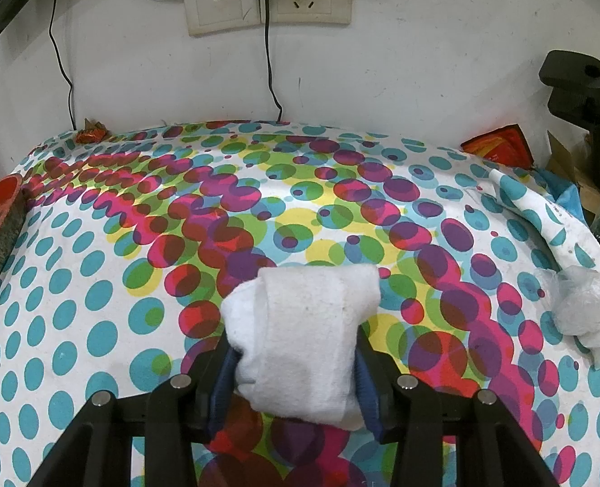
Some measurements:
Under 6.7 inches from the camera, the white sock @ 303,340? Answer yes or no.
Yes
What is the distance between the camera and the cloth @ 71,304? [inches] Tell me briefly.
Around 5.6 inches.
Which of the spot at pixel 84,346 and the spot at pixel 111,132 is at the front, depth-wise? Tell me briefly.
I'd say the spot at pixel 84,346.
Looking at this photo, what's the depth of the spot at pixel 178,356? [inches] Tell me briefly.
About 4.8 inches.
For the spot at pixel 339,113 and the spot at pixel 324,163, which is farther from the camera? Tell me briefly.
The spot at pixel 339,113.
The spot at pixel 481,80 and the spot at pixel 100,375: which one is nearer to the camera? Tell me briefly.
That would be the spot at pixel 100,375.
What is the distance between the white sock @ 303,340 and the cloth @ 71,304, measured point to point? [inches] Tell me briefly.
Looks like 6.6 inches.
